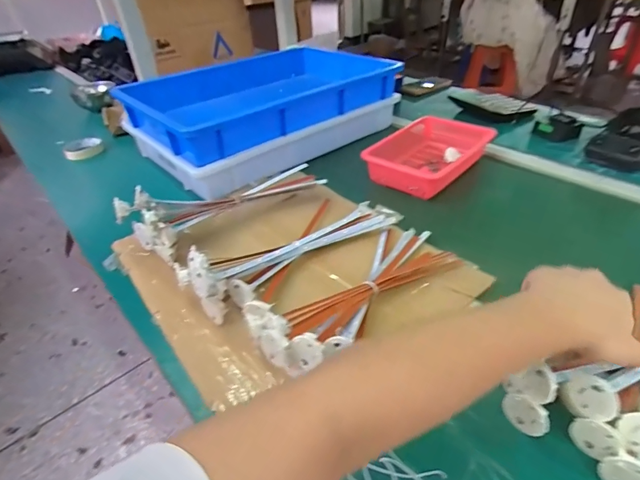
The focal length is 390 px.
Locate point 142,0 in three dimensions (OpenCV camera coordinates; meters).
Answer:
(-0.466, -0.628, 1.012)

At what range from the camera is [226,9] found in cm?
126.4

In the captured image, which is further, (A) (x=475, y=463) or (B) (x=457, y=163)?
(B) (x=457, y=163)

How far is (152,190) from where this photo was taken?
1.288 m

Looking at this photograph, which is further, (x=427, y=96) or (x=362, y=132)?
(x=427, y=96)

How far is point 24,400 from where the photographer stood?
134.4 centimetres

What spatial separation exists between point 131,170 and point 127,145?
88 millimetres

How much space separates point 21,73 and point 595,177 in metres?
2.359

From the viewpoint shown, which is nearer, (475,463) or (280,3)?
(475,463)

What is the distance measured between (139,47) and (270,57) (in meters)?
0.372

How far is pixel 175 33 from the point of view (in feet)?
3.974

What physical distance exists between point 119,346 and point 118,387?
187 mm

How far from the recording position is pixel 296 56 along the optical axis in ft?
3.723

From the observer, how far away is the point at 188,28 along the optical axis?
4.033ft

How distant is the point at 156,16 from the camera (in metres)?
1.101

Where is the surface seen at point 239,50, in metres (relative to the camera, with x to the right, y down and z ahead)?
(-0.300, -0.704, 1.434)

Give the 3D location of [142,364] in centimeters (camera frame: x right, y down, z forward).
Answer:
(-66.0, 46.1, 143.0)

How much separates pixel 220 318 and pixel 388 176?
415 mm

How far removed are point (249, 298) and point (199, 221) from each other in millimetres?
208

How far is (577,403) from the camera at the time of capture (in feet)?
1.128

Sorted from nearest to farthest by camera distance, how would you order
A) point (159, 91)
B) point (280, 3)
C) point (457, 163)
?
point (457, 163)
point (159, 91)
point (280, 3)

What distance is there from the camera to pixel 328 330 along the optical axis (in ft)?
1.335

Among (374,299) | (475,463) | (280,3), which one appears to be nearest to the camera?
(475,463)
